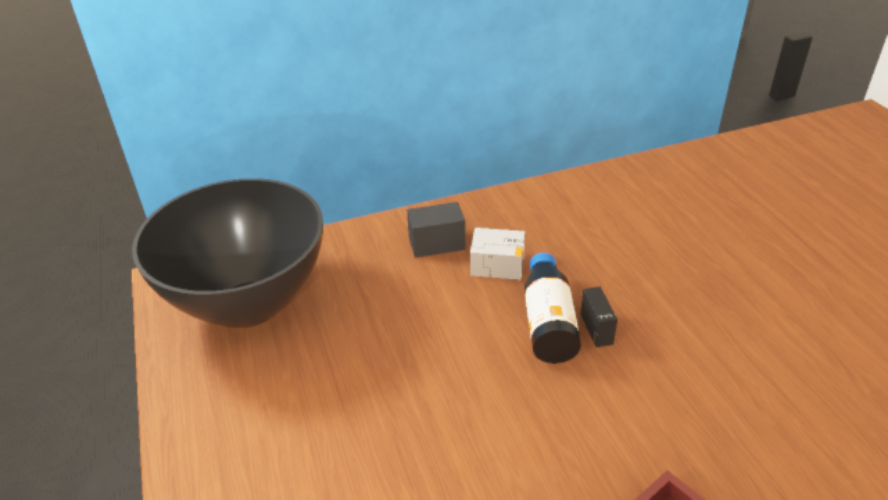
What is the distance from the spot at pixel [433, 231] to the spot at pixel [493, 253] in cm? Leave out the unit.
8.3
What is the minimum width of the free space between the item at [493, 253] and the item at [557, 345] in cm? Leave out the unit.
0.9
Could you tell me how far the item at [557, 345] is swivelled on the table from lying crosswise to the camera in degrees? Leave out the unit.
90
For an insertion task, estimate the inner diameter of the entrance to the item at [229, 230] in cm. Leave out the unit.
19.2
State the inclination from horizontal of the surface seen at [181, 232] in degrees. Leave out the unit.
67
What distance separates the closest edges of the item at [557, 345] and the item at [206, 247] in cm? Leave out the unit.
23.1
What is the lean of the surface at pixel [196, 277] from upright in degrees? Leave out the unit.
38
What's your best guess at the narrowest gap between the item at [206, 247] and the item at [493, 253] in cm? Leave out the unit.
17.4
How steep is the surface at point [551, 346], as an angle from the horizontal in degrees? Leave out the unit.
90
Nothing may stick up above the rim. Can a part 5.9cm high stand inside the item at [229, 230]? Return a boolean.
True
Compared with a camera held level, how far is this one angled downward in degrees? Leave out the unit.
39
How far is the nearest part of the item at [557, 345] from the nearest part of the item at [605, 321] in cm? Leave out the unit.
1.2
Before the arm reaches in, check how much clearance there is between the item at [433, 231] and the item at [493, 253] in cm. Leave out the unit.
1.2
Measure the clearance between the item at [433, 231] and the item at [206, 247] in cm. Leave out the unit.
11.7
